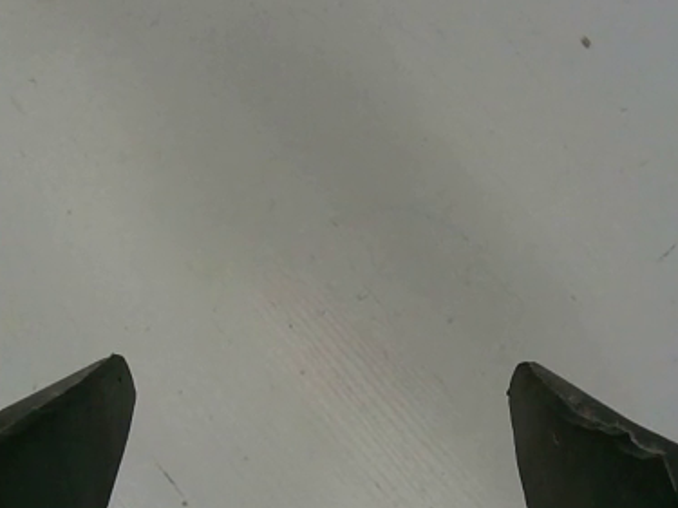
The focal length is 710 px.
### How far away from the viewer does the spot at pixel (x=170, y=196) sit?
Close to 361 millimeters.

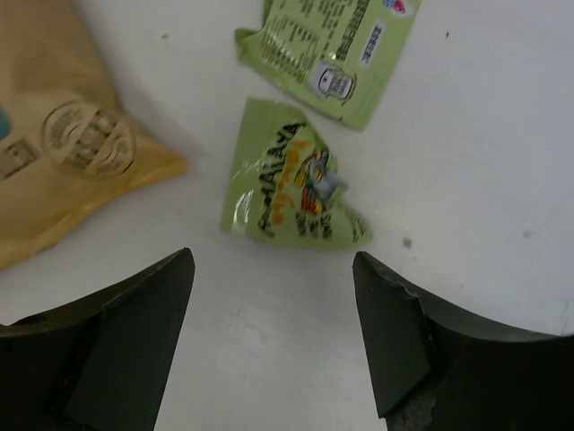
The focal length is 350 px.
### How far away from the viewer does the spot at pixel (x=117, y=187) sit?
Close to 199 millimeters.

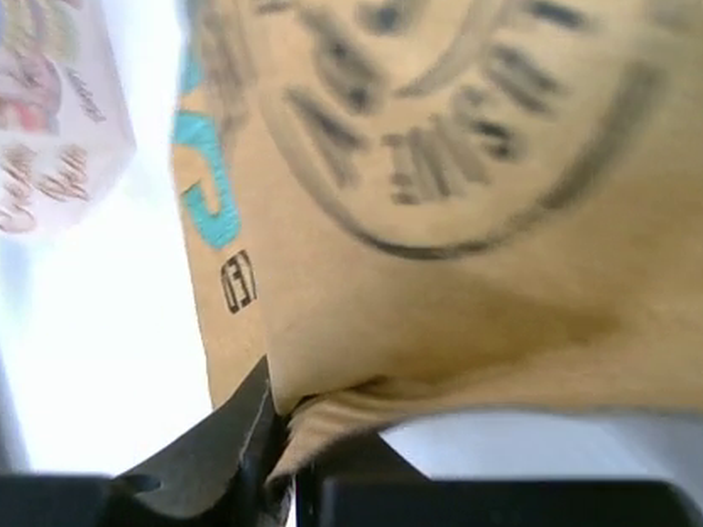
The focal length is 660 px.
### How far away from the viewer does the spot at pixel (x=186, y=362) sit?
Close to 332 millimeters.

